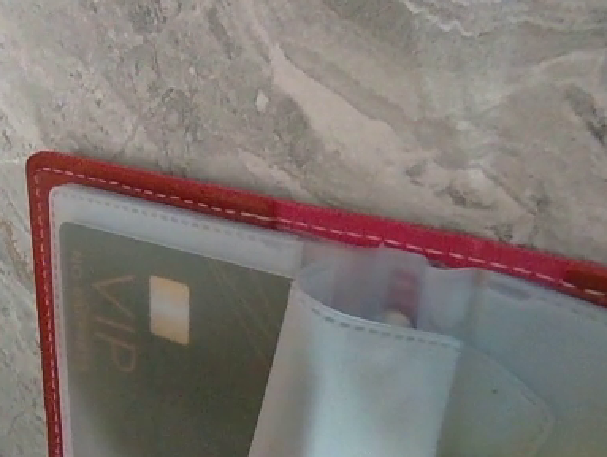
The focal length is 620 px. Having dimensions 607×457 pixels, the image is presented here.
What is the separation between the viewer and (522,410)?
8.5 centimetres

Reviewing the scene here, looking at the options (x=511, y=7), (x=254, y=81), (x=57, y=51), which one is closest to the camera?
(x=511, y=7)

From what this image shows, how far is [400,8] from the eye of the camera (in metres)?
0.09

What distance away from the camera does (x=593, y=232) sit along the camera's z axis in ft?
0.26

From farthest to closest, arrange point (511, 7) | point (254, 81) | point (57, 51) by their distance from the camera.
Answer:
point (57, 51) → point (254, 81) → point (511, 7)

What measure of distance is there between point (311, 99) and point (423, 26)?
0.064ft

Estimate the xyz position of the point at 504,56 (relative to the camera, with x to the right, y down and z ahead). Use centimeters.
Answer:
(2.5, -2.1, 8.0)

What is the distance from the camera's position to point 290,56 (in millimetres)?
95

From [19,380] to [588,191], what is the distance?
0.454 feet

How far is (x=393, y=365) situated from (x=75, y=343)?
70mm

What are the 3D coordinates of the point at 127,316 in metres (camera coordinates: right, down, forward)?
(-0.033, 0.016, 0.113)

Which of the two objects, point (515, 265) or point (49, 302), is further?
point (49, 302)

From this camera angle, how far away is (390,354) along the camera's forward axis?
0.09 m

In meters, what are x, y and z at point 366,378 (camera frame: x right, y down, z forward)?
(0.009, 0.021, 0.088)

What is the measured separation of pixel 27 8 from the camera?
0.403ft

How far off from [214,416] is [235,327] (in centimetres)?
1.9

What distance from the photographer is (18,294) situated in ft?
0.48

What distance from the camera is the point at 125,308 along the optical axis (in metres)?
0.11

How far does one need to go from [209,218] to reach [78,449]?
2.74 inches

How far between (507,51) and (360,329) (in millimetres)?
41

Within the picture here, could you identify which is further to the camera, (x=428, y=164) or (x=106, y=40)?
(x=106, y=40)

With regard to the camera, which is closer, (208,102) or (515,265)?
(515,265)

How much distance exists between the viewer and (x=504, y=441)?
0.285 feet
